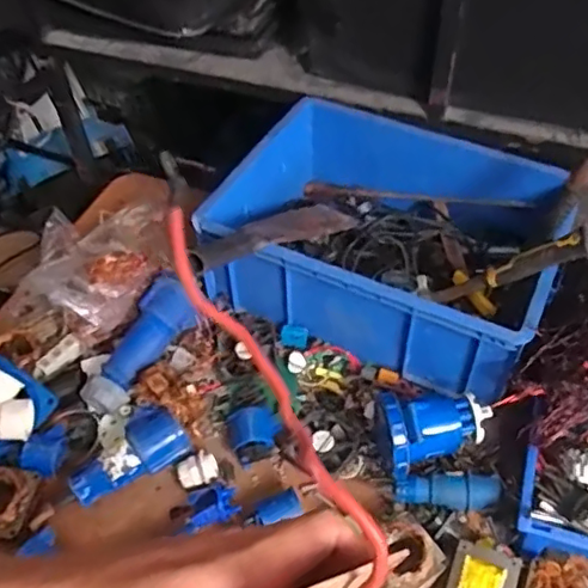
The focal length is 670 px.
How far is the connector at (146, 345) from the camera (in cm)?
90.7
